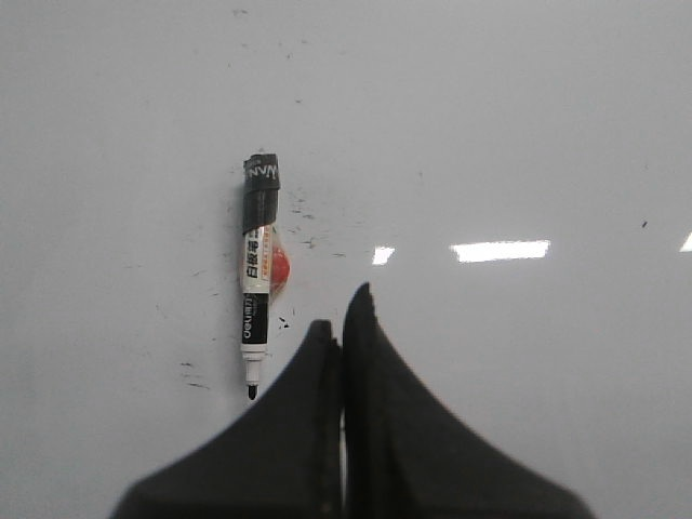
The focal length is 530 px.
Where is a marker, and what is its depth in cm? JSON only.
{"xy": [261, 199], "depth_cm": 30.3}
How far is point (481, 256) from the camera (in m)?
0.329
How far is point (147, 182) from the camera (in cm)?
33.0
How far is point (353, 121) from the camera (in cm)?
33.6
